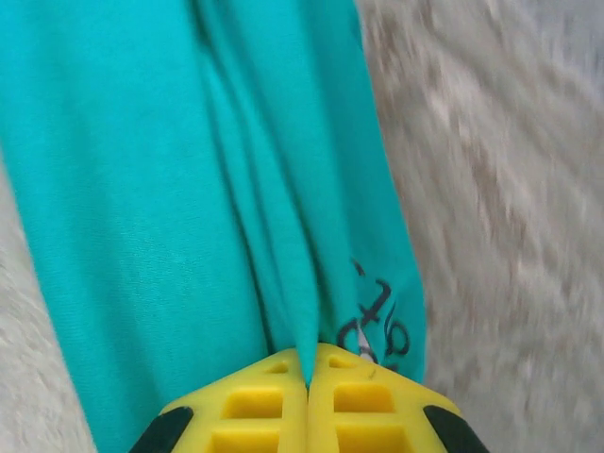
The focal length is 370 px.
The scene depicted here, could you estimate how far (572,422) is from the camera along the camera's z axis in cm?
26.1

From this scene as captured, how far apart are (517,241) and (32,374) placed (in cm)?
34.8

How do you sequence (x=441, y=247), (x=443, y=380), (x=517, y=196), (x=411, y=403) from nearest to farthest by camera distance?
(x=411, y=403) < (x=443, y=380) < (x=441, y=247) < (x=517, y=196)

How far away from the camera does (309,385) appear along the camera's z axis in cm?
7.2

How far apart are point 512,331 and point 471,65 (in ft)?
0.864

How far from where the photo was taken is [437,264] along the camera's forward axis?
0.278 metres

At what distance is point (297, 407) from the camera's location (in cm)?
6.4

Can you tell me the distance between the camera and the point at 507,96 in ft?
1.217

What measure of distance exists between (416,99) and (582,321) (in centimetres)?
23.2

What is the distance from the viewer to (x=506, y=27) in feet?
1.359

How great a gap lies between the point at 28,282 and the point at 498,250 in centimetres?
32.7

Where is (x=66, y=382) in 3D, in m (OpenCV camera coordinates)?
(-0.125, 0.082, 0.193)

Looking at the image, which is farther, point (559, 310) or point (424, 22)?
point (424, 22)

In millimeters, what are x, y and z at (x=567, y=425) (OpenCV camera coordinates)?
(188, 141, 259)

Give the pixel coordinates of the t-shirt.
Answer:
[188,171]

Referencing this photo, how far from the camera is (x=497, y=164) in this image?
0.333m

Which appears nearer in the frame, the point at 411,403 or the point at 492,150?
the point at 411,403

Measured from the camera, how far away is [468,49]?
381mm
